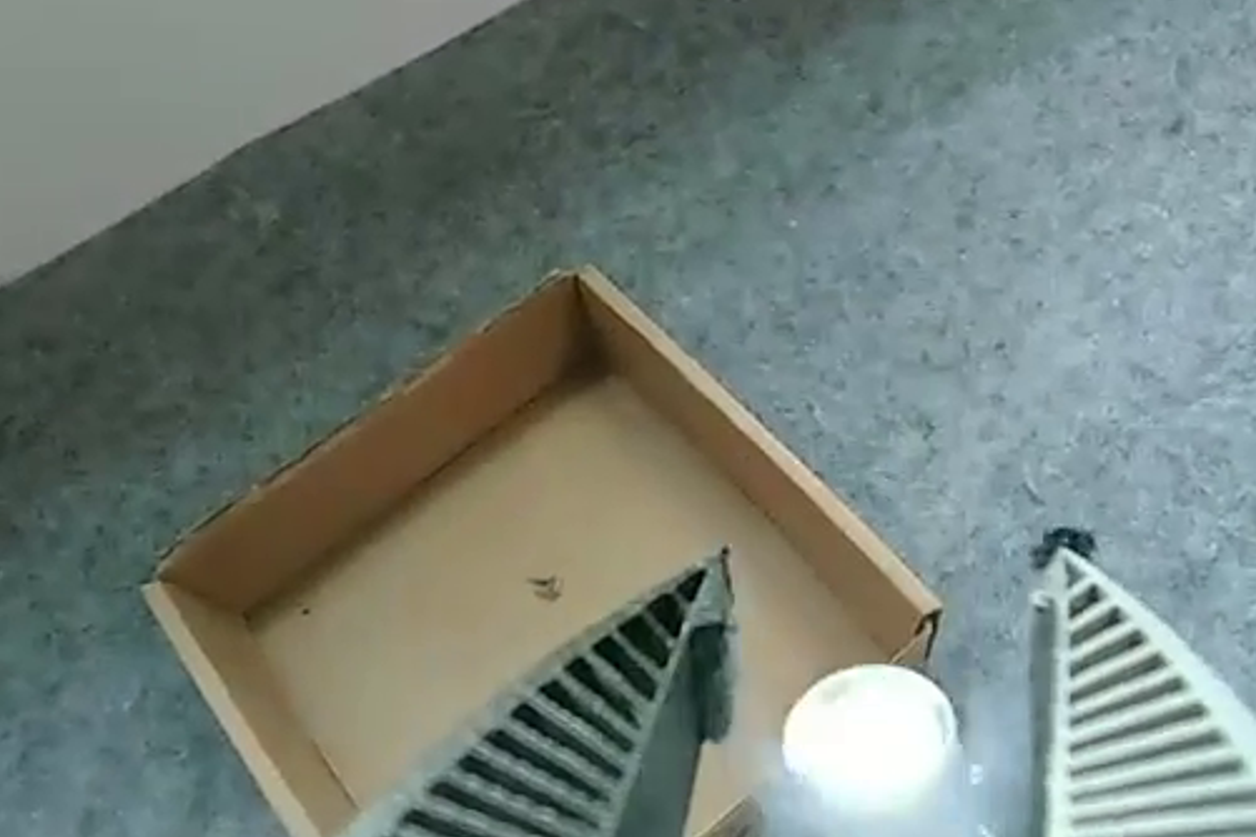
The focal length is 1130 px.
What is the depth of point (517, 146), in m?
0.431
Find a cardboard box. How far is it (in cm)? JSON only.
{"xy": [565, 459], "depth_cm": 36.0}
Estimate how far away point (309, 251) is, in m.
0.414
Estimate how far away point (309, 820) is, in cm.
27.3
